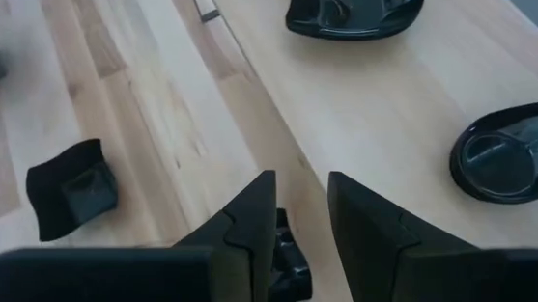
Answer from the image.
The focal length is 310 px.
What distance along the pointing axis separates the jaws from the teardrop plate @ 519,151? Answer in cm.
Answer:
5.9
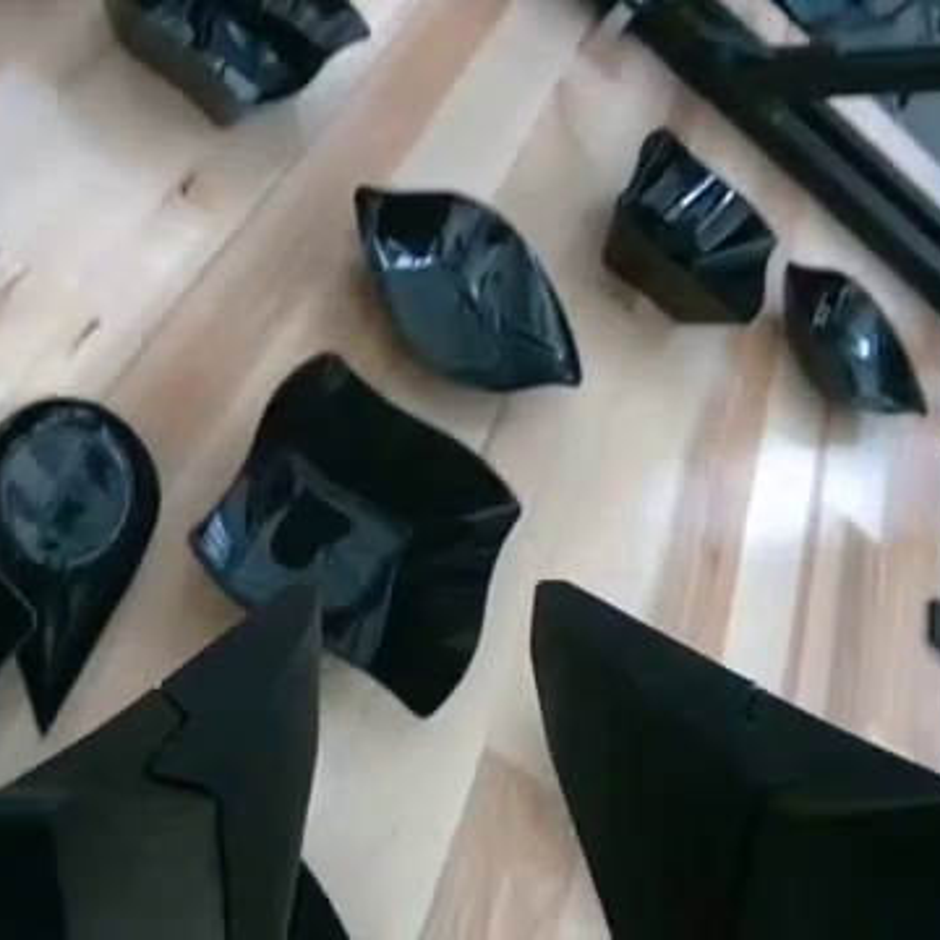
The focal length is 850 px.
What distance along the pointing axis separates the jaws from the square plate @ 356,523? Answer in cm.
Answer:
15.8
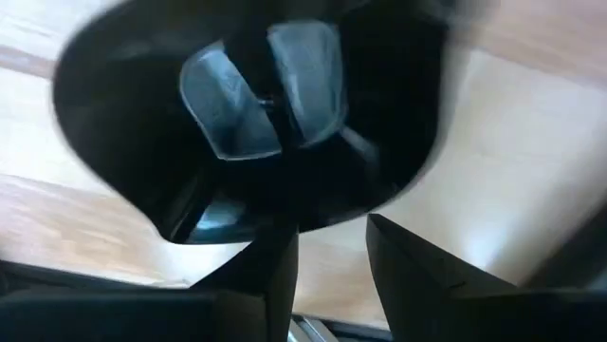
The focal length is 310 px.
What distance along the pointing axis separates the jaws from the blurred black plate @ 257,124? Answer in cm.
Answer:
0.8
